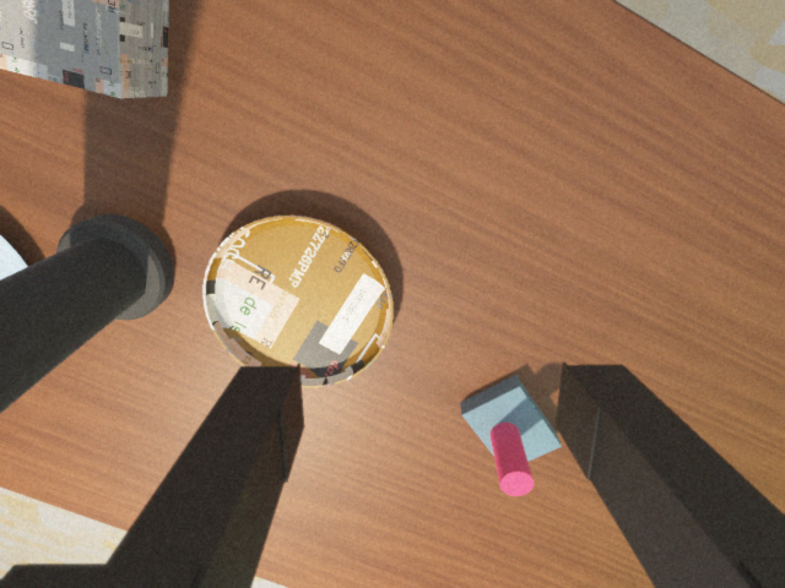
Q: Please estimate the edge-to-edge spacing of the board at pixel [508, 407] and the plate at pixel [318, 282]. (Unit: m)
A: 0.098
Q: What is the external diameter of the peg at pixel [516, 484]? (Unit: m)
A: 0.027
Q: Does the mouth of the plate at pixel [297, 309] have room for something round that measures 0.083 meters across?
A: Yes.
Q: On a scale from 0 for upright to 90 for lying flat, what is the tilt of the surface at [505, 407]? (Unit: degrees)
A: 90
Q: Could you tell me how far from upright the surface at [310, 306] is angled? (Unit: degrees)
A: 90
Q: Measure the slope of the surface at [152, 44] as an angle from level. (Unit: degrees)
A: 90
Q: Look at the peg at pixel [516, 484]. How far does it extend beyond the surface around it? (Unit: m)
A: 0.059
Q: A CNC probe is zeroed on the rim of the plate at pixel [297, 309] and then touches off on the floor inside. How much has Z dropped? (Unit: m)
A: 0.014
